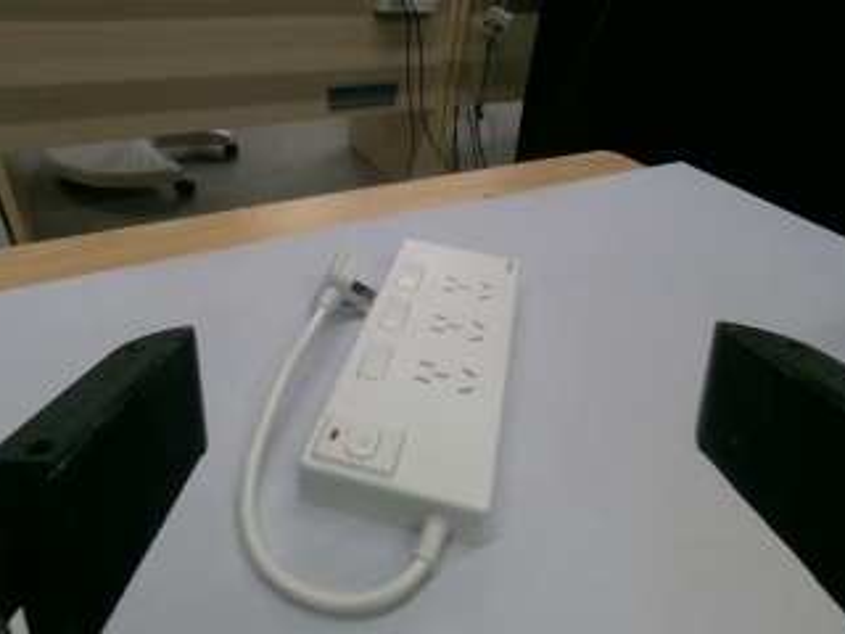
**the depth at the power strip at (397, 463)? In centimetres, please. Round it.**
It's about 26 centimetres away.

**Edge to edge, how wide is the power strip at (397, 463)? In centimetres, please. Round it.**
8 centimetres or so.

